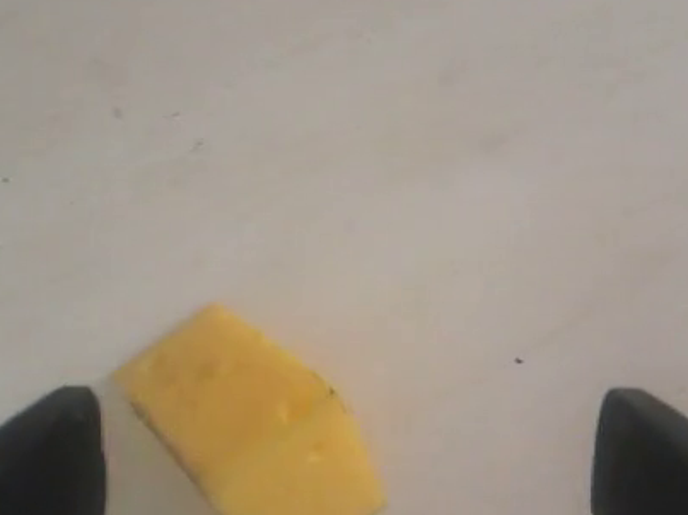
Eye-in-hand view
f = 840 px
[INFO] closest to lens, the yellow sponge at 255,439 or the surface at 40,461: surface at 40,461
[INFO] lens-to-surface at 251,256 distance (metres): 0.24
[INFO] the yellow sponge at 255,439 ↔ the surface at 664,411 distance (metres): 0.09
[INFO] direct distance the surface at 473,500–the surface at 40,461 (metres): 0.14
